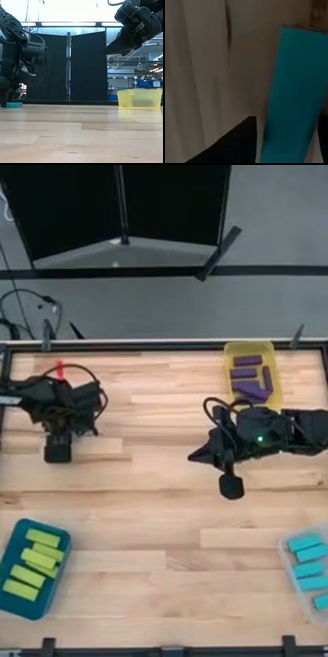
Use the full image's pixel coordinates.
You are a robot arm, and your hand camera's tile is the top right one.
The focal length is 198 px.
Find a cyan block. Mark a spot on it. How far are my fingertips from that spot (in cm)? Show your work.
Where the fingertips would meet: pixel (289, 124), depth ≈ 11.0 cm
Cyan block: pixel (301, 94), depth ≈ 8.2 cm
Ahead = object depth − fingertip depth = 8.2 − 11.0 = -2.8 cm
Right of the fingertips ≈ 0.2 cm
Down from the fingertips ≈ -1.7 cm
Straight-line distance = √(ahead² + right² + down²) = √((-2.8)² + 0.2² + (-1.7)²) = 3.3 cm
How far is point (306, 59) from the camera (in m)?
0.076
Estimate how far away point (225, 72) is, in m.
0.100
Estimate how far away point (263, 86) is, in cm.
9.9
